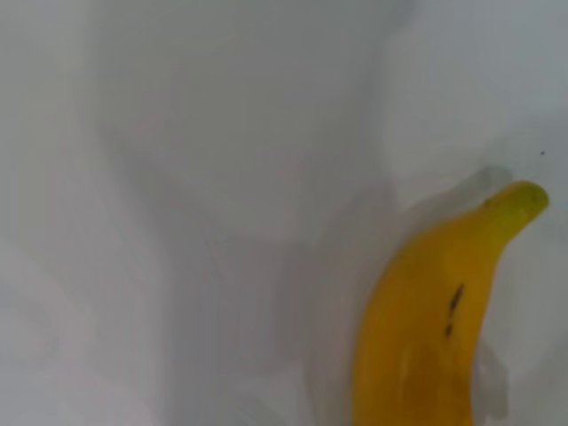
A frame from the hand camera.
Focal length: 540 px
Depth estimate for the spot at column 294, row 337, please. 185 mm
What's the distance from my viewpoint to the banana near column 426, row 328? 181 mm
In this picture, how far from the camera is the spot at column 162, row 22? 169 mm
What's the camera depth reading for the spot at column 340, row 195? 186 mm
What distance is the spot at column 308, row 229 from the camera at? 184 mm
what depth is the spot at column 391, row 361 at 182 mm
